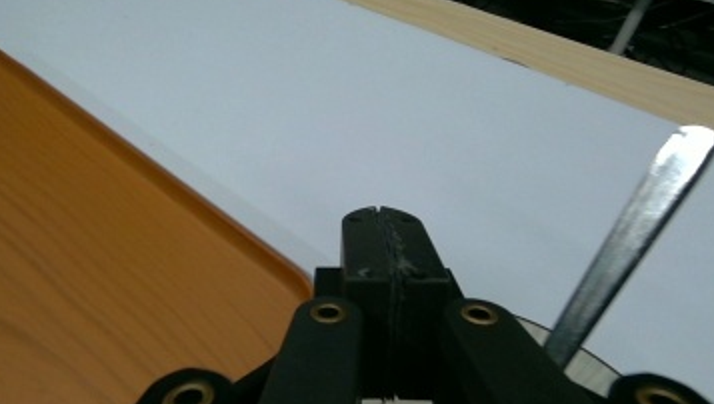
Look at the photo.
depth reading for the surface at (679, 261):
9 in
shallower of the surface at (301, 179) and the surface at (471, 113):
the surface at (301, 179)
the surface at (423, 337) vs the surface at (271, 203) farther:
the surface at (271, 203)
front-most of the surface at (135, 241), the surface at (683, 17):
the surface at (135, 241)
the surface at (423, 337) ↔ the surface at (301, 179) distance:
8 in
spatial distance the surface at (471, 113) to the surface at (271, 203):
6 in
